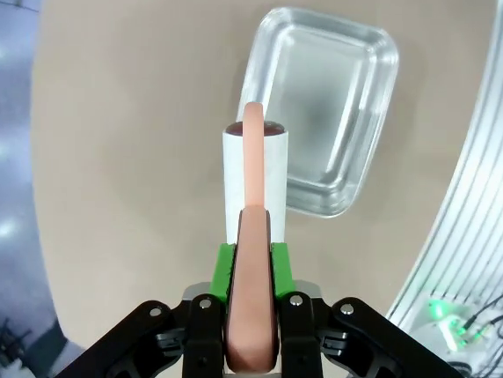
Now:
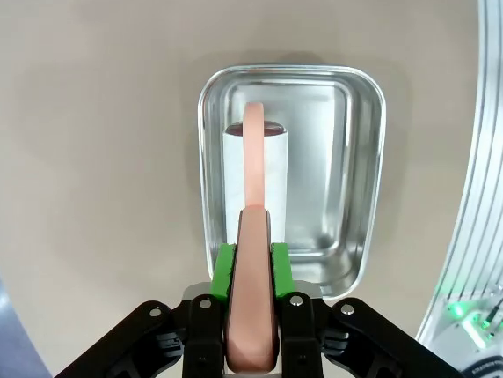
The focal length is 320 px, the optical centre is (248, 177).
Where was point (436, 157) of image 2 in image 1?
[436, 129]
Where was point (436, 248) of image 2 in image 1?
[424, 215]
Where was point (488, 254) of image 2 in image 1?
[476, 262]
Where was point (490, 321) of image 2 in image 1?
[466, 328]
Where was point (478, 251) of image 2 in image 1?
[468, 255]
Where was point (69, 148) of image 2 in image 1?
[137, 54]
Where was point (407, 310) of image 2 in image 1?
[389, 271]
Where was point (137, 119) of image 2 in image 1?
[202, 42]
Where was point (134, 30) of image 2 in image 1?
out of view
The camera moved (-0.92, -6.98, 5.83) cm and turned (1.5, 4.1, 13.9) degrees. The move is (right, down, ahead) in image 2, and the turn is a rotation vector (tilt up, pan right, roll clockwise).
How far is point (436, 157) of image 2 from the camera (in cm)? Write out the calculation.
Match in image 1: (436, 129)
Lens distortion: too large to triangulate
Estimated depth ≈ 26.1 cm
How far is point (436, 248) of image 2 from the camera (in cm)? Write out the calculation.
Match in image 1: (424, 215)
Lens distortion: too large to triangulate
Estimated depth ≈ 29.2 cm
